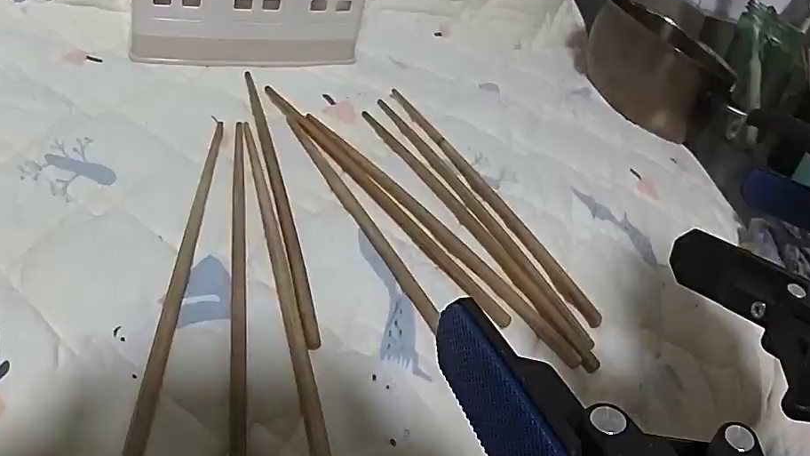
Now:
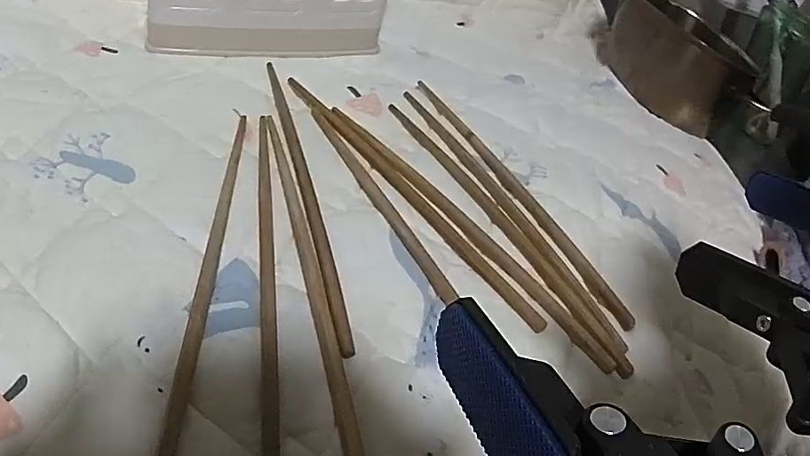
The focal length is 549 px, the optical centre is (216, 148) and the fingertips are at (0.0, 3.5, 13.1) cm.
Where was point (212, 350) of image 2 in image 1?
[183, 340]
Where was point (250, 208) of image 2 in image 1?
[224, 209]
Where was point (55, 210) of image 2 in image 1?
[41, 210]
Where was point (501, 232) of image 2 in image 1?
[469, 233]
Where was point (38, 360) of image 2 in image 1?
[22, 349]
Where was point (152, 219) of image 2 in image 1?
[131, 218]
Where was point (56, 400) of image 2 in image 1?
[37, 385]
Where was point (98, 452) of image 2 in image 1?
[74, 433]
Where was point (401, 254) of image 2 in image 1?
[369, 254]
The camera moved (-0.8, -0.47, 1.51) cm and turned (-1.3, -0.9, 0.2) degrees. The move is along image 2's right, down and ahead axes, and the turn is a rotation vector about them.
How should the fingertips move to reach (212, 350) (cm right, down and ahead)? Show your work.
Match in image 1: (183, 340)
Lens distortion: small
Without the rotation = (183, 340) rotated by (1.3, 0.9, -0.2) degrees = (193, 326)
Disparity in y = 326 - 350 = -24 px
Pixels from centre = 326 - 148 = 178 px
Depth = (focal length × move down - pixels from centre × move ahead) / disparity = (549 × (-0.47) - 178 × 1.51) / (-24) = (-258.03 - 268.78) / (-24) = -526.81 / (-24) = 22.0 cm
Right of the camera ≈ -0.2 cm
Down from the camera ≈ 8.5 cm
Offset = (right, down, depth) - fingertips = (-0.2, 8.5, 22.0) - (0.0, 3.5, 13.1) = (-0.2, 5.0, 8.9) cm
Would the fingertips close on that exact spot? no
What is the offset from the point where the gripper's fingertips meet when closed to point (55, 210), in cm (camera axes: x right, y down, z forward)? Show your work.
Match in image 1: (41, 210)
Lens distortion: small
Without the rotation = (41, 210) rotated by (1.3, 0.9, -0.2) degrees = (51, 198)
Disparity in y = 198 - 210 = -12 px
Pixels from centre = 198 - 148 = 50 px
Depth = (focal length × move down - pixels from centre × move ahead) / disparity = (549 × (-0.47) - 50 × 1.51) / (-12) = (-258.03 - 75.5) / (-12) = -333.53 / (-12) = 27.8 cm
Right of the camera ≈ -8.5 cm
Down from the camera ≈ 3.2 cm
Offset = (right, down, depth) - fingertips = (-8.5, 3.2, 27.8) - (0.0, 3.5, 13.1) = (-8.5, -0.3, 14.7) cm
Would the fingertips close on that exact spot? no
